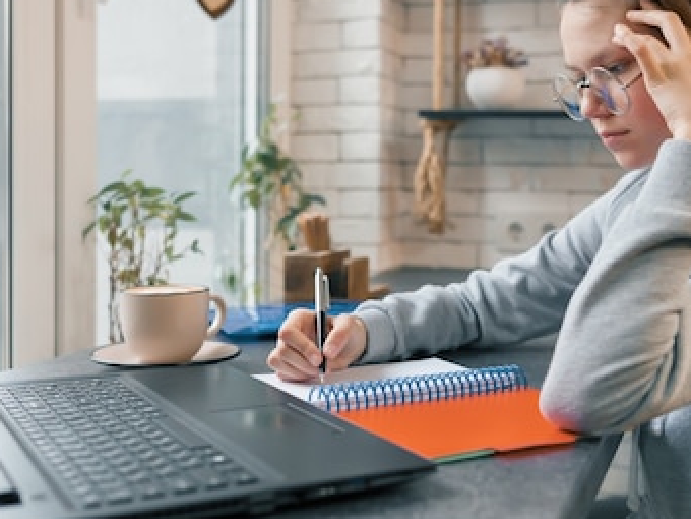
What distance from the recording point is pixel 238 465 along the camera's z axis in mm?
761

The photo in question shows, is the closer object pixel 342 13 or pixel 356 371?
pixel 356 371

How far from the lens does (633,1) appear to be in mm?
1079

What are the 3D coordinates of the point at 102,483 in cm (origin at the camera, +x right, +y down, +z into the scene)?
(-17, 16, 72)

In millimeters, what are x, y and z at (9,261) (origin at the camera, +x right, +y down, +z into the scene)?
(-525, 3, 1581)

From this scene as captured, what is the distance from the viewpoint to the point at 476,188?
2661mm

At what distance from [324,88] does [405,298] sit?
53.1 inches

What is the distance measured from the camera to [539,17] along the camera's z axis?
2573mm

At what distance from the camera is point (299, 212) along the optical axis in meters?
2.24

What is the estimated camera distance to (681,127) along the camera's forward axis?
0.96 meters

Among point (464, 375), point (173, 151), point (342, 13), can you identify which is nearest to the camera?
point (464, 375)

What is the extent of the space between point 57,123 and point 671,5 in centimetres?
104

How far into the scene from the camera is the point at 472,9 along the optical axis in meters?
2.64

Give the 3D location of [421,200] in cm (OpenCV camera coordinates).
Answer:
(20, -15, 253)

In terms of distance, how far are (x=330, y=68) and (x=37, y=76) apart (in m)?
1.08

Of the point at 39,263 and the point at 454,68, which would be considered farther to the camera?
the point at 454,68

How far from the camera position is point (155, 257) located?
1.93 meters

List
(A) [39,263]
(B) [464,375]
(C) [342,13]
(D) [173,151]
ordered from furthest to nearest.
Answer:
(C) [342,13], (D) [173,151], (A) [39,263], (B) [464,375]

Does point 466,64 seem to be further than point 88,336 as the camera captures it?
Yes

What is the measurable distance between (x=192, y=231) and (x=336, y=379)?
1101 mm

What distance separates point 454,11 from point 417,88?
8.9 inches

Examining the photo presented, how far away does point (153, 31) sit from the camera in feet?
6.64

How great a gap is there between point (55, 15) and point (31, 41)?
86 millimetres
